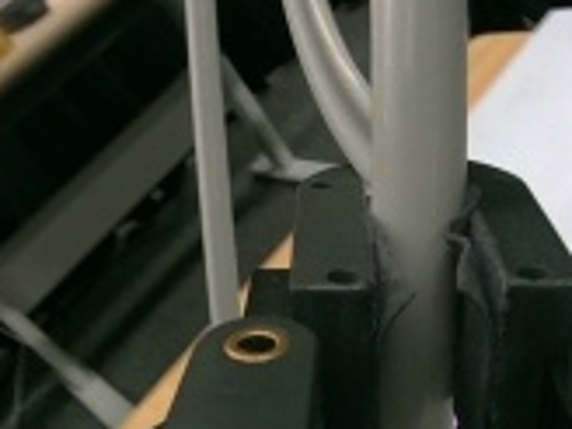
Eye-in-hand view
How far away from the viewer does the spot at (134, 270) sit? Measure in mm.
2056 mm
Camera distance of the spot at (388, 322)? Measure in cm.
10 cm
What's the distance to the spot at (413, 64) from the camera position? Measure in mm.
96 mm
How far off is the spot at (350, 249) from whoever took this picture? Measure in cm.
9 cm
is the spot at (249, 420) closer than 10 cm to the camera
Yes
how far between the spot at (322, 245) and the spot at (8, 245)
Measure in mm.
1714 mm
